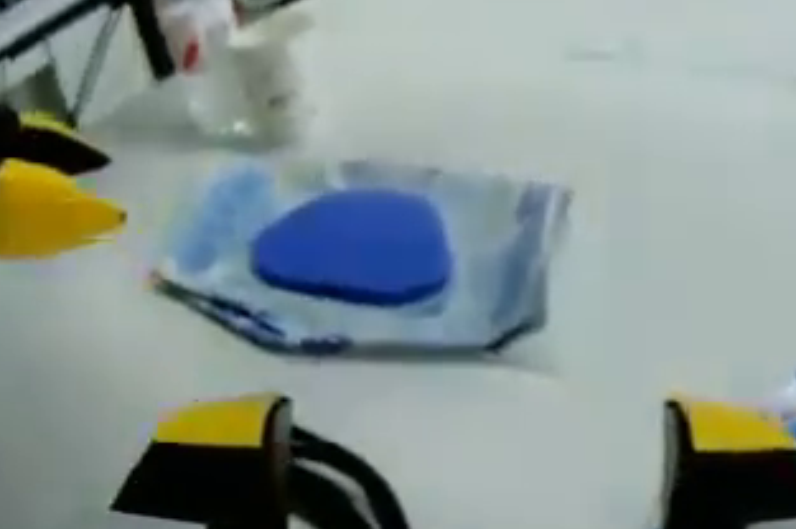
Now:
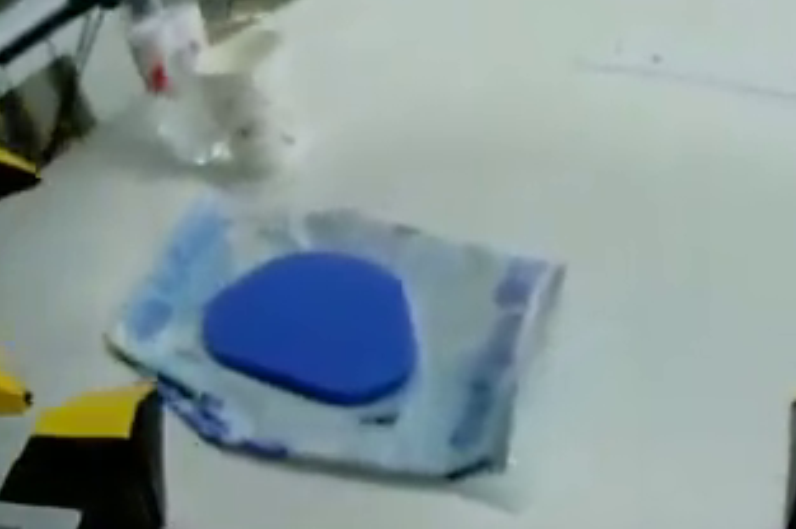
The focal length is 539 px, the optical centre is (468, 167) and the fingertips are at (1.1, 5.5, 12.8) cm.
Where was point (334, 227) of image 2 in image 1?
[368, 171]
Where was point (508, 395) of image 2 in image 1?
[539, 275]
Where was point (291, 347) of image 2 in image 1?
[337, 264]
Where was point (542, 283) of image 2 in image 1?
[555, 199]
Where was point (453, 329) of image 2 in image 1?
[484, 236]
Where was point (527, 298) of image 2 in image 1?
[544, 209]
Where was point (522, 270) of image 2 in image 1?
[535, 193]
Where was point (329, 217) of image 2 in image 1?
[362, 164]
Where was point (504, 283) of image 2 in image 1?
[521, 203]
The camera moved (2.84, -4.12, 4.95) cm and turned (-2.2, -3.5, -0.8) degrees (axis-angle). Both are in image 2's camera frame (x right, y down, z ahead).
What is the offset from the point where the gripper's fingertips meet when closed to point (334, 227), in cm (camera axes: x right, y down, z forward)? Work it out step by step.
Match in image 1: (368, 171)
Lens distortion: small
Without the rotation = (368, 171) rotated by (2.2, 3.5, 0.8) degrees = (402, 149)
Shift in y = 149 − 227 = -78 px
Pixels from centre = 149 − 167 = -18 px
Depth = (focal length × move down − pixels from centre × move ahead) / shift = (539 × (-4.12) − (-18) × 4.95) / (-78) = (-2220.68 − (-89.1)) / (-78) = -2131.58 / (-78) = 27.3 cm
Right of the camera ≈ -7.0 cm
Down from the camera ≈ 3.1 cm
From the fingertips = (right, down, depth) − fingertips = (-7.0, 3.1, 27.3) − (1.1, 5.5, 12.8) = (-8.1, -2.4, 14.5) cm
Between the fingers? no
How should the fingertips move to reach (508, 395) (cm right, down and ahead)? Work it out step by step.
Match in image 1: (539, 275)
Lens distortion: too large to triangulate
Estimated depth ≈ 16.9 cm
Right of the camera ≈ 1.3 cm
Down from the camera ≈ 7.7 cm
From the fingertips = (right, down, depth) − fingertips = (1.3, 7.7, 16.9) − (1.1, 5.5, 12.8) = (0.2, 2.2, 4.1) cm
Between the fingers? no
